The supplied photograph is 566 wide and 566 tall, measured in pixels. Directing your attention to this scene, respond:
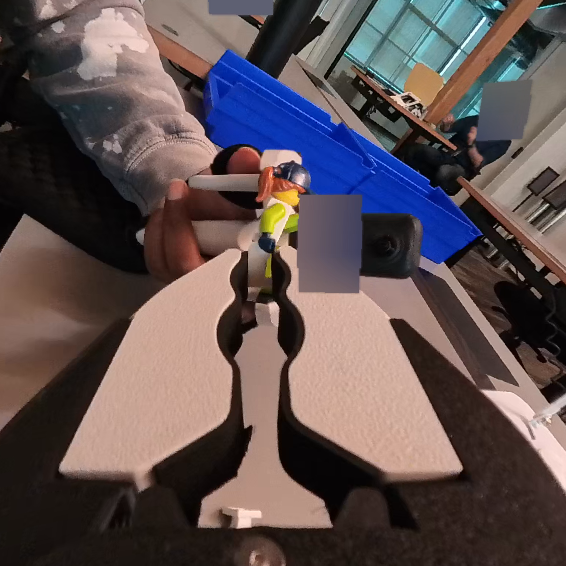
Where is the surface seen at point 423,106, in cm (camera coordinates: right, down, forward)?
(117.3, -150.0, 346.2)

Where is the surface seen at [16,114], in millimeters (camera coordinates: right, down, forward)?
(-361, -228, 522)

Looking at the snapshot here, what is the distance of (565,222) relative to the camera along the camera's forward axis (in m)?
4.868

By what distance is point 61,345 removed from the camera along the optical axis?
242 mm

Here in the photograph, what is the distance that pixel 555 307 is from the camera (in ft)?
5.884

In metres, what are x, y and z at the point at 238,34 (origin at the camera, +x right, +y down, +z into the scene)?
(-0.141, -0.764, 1.222)

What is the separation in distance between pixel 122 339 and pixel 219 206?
0.175 m

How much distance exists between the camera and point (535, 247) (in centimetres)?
193.3

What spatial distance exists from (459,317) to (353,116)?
0.948 meters

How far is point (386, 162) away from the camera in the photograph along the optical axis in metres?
0.929

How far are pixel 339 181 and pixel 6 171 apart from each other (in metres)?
0.533

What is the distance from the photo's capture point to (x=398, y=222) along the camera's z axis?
275 millimetres

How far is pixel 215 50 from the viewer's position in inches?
34.04

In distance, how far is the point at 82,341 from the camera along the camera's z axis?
0.253 metres

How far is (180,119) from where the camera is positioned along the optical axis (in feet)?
1.120

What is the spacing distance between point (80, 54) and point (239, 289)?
12.39 inches
